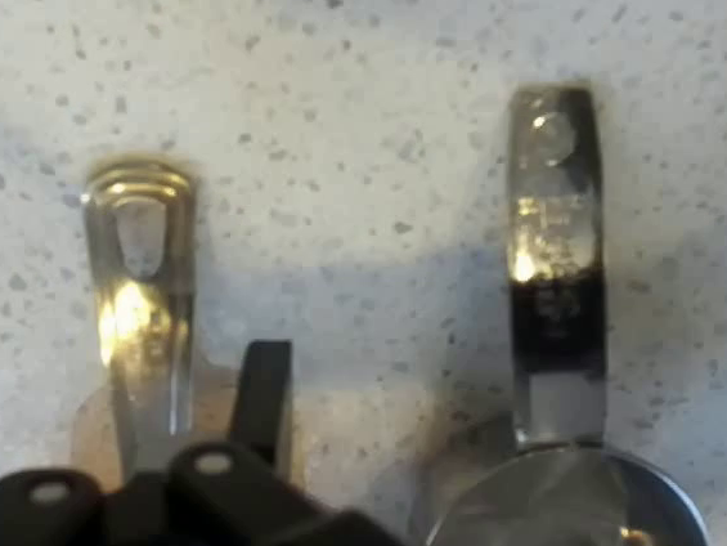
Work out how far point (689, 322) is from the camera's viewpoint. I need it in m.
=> ~0.208 m
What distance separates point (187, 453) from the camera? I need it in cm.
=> ~11.8 cm
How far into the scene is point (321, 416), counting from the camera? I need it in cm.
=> ~21.0 cm
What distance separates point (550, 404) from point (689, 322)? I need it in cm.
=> ~4.3 cm
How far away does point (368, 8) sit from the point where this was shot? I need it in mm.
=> ~162 mm
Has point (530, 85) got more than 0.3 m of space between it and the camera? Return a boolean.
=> False
